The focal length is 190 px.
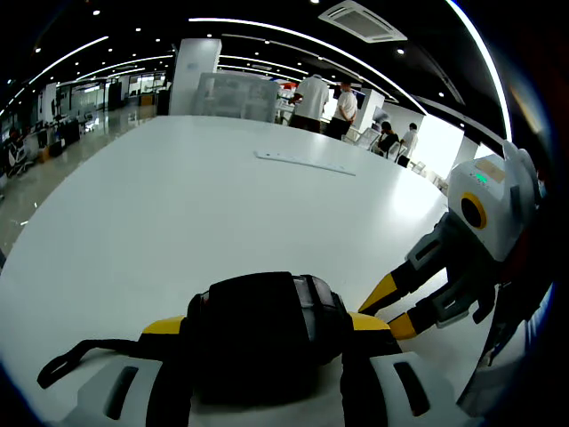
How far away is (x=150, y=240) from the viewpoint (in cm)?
16.9

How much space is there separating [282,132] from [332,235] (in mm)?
645

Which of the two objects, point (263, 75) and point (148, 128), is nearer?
point (148, 128)

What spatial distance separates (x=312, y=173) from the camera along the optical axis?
0.42 meters

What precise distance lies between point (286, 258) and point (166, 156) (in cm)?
33.1

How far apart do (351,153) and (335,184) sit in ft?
1.74

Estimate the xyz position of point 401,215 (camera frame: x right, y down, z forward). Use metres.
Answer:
(0.312, -0.025, 0.387)

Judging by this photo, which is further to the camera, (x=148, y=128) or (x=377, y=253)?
(x=148, y=128)

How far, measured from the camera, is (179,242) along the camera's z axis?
17.9cm

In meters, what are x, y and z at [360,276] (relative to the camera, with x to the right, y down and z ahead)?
(0.102, 0.060, 0.202)

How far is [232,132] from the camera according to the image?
1.906 feet

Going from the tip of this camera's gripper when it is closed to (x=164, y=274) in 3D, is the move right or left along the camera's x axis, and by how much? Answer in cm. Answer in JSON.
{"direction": "left", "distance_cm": 10.4}

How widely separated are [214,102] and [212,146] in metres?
0.68

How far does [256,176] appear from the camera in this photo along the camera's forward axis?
0.34 m

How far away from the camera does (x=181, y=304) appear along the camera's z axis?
5.15 inches

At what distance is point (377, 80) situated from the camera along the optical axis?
3.90 metres

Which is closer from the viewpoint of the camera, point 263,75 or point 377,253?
point 377,253

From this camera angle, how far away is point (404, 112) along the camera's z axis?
14.345 ft

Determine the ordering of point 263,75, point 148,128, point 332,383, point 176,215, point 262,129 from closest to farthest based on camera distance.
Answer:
1. point 332,383
2. point 176,215
3. point 148,128
4. point 262,129
5. point 263,75

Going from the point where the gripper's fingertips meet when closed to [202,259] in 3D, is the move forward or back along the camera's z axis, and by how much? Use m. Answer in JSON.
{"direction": "forward", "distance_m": 0.056}

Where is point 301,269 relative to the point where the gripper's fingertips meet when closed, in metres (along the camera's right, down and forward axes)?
(0.025, -0.013, 0.077)

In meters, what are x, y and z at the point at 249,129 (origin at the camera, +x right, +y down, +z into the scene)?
(-0.099, -0.379, 0.669)

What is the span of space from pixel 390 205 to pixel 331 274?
344 millimetres

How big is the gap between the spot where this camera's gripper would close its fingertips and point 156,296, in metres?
0.10

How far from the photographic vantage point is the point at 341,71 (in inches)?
167.10

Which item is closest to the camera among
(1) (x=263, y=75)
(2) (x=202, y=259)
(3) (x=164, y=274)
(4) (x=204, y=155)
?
(3) (x=164, y=274)

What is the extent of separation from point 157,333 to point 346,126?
3711 mm
